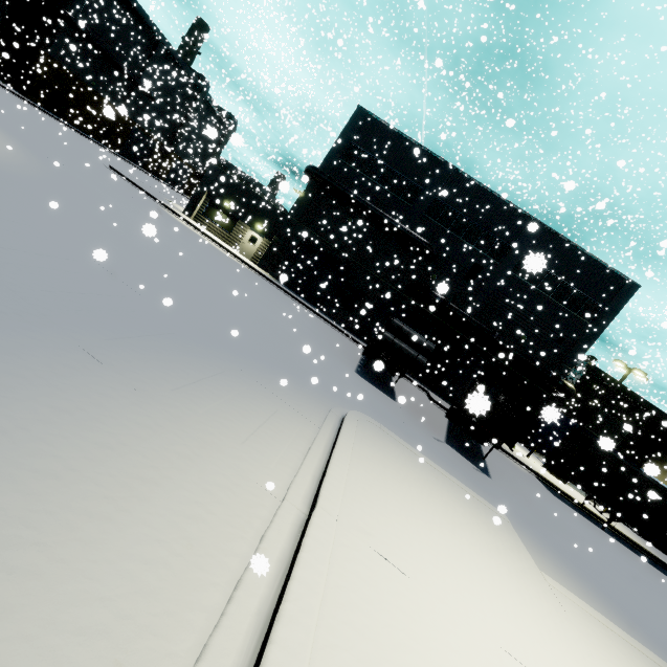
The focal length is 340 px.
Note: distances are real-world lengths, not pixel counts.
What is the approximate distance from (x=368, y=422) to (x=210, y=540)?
6160mm

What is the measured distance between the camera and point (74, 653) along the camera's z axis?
213 centimetres

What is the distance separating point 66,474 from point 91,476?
0.20 meters

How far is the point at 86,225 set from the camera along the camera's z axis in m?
10.2

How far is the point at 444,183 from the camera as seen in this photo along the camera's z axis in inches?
1020

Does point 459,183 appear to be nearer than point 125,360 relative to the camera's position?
No

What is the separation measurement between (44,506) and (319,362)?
10.4 meters

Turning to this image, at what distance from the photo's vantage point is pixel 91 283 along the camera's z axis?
6.94 metres

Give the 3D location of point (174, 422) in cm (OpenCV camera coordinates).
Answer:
(-223, 124, 468)

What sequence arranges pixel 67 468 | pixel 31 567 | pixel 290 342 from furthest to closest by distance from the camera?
1. pixel 290 342
2. pixel 67 468
3. pixel 31 567

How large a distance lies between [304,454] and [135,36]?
5636cm

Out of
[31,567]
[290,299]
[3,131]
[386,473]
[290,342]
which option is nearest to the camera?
[31,567]

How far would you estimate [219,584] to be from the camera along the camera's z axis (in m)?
3.07

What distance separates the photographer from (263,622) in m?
2.94

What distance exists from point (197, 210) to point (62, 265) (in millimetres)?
24551

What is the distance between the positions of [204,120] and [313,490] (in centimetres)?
6835

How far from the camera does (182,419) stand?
4.86m

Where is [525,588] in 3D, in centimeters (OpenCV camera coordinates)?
(354, 472, 620)

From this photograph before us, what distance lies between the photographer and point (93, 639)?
7.35ft

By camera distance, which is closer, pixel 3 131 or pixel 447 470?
pixel 447 470

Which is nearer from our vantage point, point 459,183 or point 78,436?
point 78,436

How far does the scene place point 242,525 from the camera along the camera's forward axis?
12.6 feet

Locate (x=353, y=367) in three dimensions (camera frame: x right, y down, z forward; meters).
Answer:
(0.97, 1.65, 16.52)
